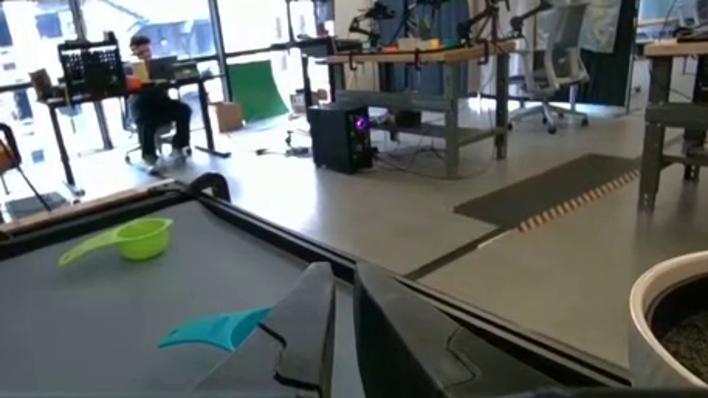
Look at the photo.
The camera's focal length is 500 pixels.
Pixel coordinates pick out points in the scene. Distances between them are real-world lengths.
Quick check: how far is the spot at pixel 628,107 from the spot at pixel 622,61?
0.41 metres
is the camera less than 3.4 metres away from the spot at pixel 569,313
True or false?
True.
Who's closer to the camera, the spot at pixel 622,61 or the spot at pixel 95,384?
Looks like the spot at pixel 95,384.
